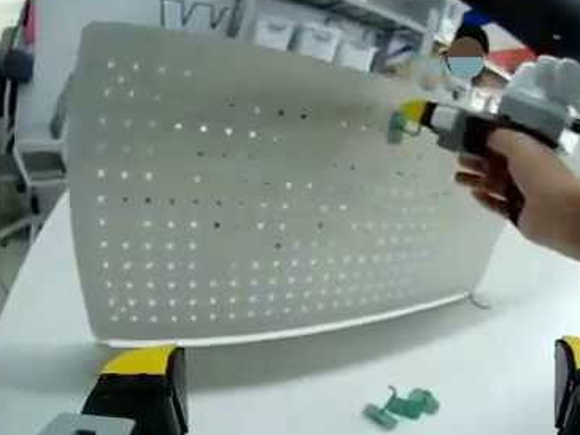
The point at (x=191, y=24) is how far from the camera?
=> about 2311 millimeters
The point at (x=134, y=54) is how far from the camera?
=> about 262 millimeters
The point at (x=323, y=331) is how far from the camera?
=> about 496 millimeters
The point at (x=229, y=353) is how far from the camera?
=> about 425 millimeters
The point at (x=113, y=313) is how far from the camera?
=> about 363 millimeters
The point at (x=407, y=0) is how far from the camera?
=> about 2690 millimeters
